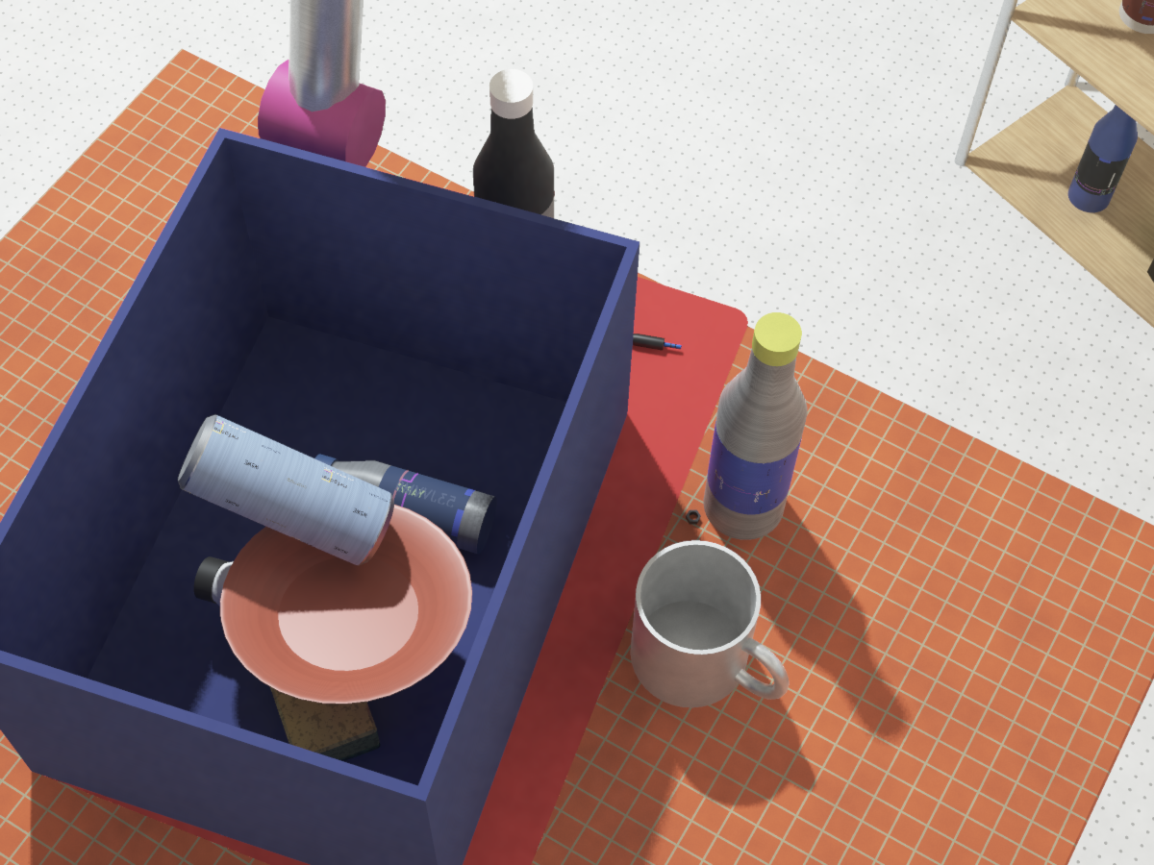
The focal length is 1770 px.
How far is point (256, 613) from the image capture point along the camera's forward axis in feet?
3.810

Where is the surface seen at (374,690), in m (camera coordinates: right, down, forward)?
(-0.127, 0.162, 1.117)

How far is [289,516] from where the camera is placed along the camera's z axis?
3.755ft

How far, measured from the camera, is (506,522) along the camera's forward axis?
1304mm

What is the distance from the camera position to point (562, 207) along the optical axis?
252.0 cm

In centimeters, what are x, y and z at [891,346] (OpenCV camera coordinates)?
(42.7, -11.7, 240.8)

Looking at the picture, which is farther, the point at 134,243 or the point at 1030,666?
the point at 134,243

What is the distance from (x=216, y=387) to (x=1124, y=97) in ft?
4.529

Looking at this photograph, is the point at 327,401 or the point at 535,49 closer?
the point at 327,401

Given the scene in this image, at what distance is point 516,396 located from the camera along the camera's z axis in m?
1.358

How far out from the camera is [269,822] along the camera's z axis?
1.117 metres

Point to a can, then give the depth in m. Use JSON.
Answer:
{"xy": [287, 490], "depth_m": 1.140}

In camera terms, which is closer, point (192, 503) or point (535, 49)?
point (192, 503)

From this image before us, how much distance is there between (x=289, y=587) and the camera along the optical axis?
1.184m

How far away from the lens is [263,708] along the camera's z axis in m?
1.228

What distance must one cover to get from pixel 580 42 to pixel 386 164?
1268mm

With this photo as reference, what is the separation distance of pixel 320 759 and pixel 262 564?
0.755 feet

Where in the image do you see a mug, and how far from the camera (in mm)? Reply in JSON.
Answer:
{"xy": [699, 616], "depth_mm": 1267}

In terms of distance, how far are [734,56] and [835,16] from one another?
0.583 feet
